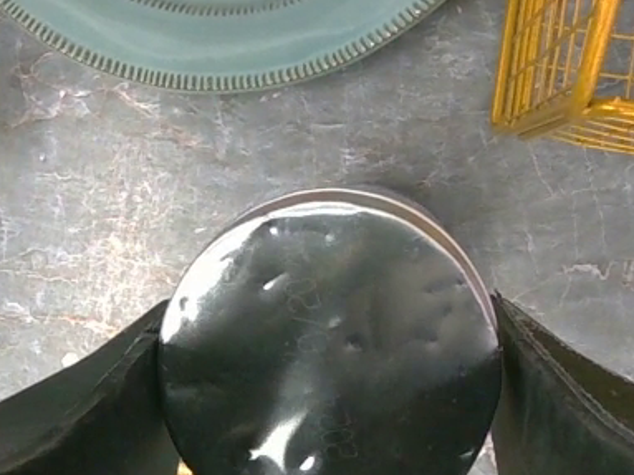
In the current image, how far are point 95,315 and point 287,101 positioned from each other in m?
0.109

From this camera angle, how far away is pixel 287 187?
26.5cm

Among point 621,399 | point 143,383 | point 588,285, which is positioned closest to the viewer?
point 621,399

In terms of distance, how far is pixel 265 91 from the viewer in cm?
26.3

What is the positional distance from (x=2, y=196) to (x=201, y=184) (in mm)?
77

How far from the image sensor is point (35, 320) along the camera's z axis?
278 mm

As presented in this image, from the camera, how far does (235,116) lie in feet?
0.868

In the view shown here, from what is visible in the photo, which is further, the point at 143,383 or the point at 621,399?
the point at 143,383

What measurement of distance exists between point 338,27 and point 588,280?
12.7cm

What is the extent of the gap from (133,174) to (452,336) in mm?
186

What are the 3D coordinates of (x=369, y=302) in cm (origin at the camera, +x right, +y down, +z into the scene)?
(0.8, 1.0, 11.2)

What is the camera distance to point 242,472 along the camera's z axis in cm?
11.6

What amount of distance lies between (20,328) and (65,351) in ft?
0.064

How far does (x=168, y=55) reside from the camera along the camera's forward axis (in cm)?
24.8

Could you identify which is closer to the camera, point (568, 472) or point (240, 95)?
point (568, 472)

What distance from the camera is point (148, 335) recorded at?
120 mm

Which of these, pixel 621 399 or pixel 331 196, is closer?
pixel 621 399

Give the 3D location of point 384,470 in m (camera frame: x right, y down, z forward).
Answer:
(0.011, 0.037, 0.115)

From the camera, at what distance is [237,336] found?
0.115 metres

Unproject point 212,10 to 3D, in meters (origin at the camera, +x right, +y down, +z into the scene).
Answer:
(-0.036, -0.079, 0.250)

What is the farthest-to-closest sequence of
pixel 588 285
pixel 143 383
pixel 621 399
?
pixel 588 285 → pixel 143 383 → pixel 621 399

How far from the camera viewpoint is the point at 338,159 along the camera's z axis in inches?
10.32

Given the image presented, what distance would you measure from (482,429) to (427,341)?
1.7cm
